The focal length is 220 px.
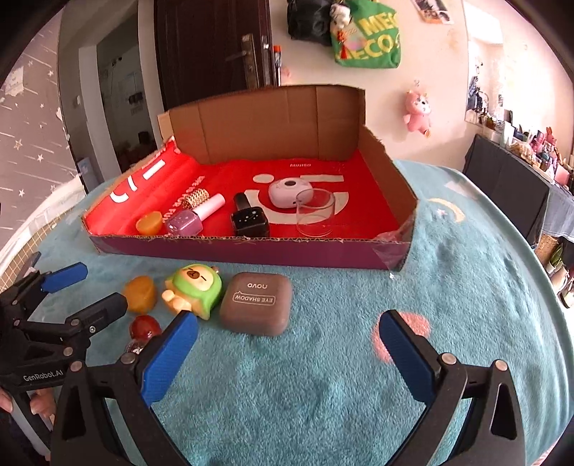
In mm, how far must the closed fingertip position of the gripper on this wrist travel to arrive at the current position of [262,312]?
21

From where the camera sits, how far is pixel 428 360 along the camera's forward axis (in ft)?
0.199

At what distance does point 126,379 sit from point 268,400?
0.286 feet

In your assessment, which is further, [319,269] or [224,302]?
[319,269]

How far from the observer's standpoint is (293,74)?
34.23 inches

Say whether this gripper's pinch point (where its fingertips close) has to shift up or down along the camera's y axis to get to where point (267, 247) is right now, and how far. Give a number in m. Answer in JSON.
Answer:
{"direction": "up", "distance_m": 0.037}

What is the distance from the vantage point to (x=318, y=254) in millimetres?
166

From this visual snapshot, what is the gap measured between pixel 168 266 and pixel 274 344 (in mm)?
135

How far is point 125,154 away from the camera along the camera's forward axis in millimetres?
3247

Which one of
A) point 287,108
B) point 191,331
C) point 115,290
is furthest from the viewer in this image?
point 287,108

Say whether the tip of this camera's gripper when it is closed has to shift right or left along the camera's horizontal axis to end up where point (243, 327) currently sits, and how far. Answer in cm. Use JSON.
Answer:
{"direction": "left", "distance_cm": 3.0}

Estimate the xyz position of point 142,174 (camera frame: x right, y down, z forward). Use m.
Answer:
(-0.240, -0.123, 0.292)

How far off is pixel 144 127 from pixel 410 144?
14.545 ft

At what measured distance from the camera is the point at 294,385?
4.53 inches

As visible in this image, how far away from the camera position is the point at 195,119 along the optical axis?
1.082 ft

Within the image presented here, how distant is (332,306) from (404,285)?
0.066m

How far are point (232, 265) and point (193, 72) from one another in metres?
1.160

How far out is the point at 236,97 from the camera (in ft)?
0.987

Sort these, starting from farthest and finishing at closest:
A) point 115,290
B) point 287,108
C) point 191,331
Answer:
point 287,108 > point 115,290 > point 191,331

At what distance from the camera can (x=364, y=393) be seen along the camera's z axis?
107 mm

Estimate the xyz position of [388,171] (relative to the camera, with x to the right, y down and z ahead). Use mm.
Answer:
(96, -73, 184)

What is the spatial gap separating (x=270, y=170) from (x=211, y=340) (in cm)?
28.3

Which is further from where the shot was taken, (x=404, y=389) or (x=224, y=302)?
(x=224, y=302)

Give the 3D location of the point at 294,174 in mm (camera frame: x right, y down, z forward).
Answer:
(11, -116, 329)

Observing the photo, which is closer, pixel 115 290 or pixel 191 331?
pixel 191 331

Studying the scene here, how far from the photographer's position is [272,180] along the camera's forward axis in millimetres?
318

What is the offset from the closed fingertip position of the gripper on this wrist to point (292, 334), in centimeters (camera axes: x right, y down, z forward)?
(0.2, 2.2, 1.4)
